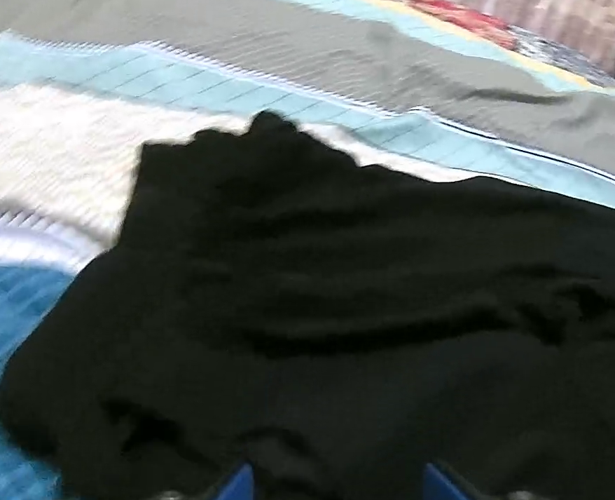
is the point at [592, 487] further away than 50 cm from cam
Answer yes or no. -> no
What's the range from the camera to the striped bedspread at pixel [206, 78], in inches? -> Looks like 23.0 in.
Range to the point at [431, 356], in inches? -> About 11.1 in from the camera.
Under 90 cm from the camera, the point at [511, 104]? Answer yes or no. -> yes
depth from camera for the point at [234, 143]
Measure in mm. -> The camera is 392 mm from the point at [234, 143].
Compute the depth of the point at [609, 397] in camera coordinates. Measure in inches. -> Depth: 11.3 in.
